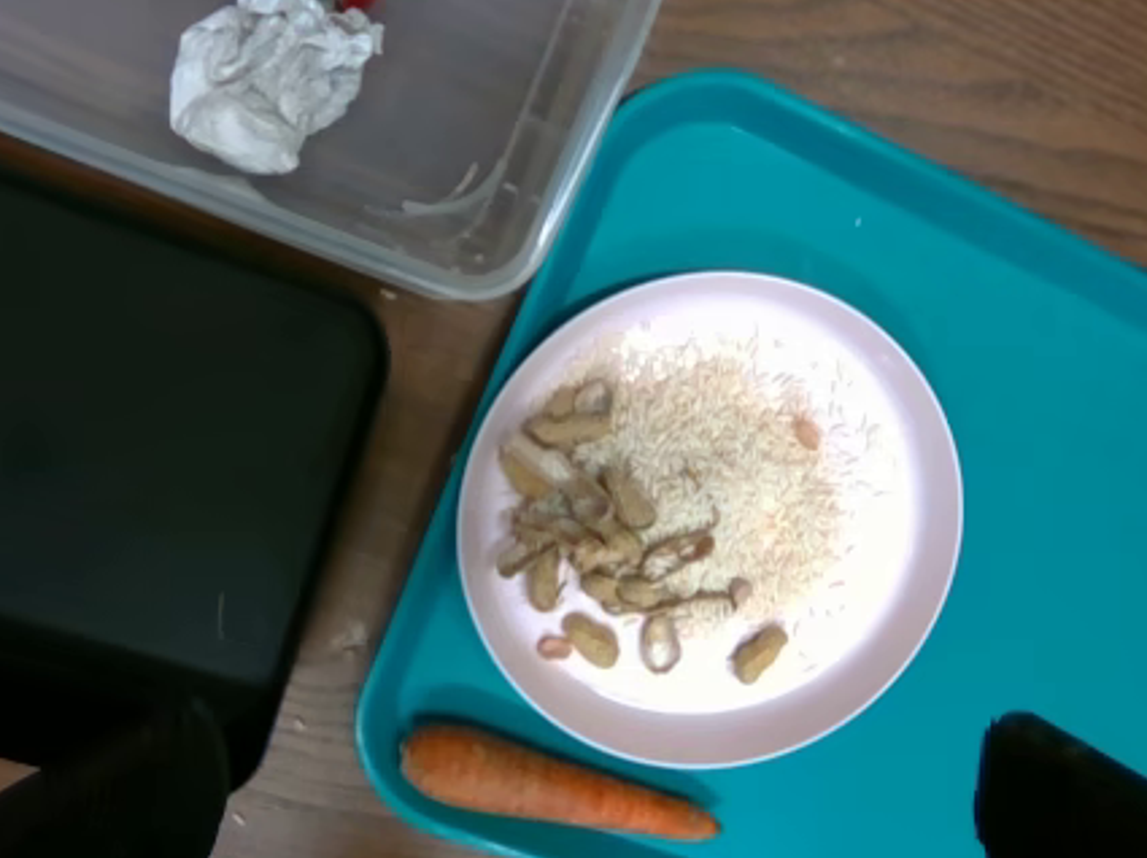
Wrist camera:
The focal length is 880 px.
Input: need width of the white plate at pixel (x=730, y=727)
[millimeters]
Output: Looks like 186 mm.
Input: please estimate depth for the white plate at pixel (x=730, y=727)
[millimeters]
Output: Maybe 343 mm.
